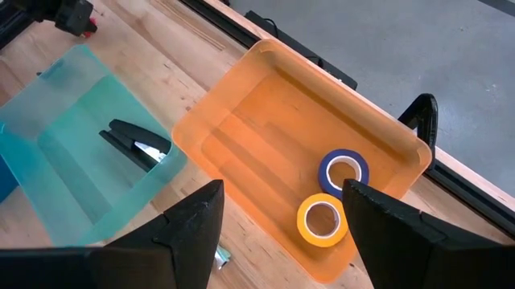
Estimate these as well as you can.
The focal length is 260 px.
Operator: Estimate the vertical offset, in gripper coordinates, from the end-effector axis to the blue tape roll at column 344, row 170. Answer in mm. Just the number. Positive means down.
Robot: 98
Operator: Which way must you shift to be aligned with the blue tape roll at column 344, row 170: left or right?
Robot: right
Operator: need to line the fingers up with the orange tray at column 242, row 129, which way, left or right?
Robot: left
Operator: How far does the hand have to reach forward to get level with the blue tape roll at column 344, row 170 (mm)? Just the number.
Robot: 217
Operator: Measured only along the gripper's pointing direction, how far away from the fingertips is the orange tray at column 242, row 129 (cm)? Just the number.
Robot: 27.4
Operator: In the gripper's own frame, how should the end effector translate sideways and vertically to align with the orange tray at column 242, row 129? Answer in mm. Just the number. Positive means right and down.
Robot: (-40, 59)
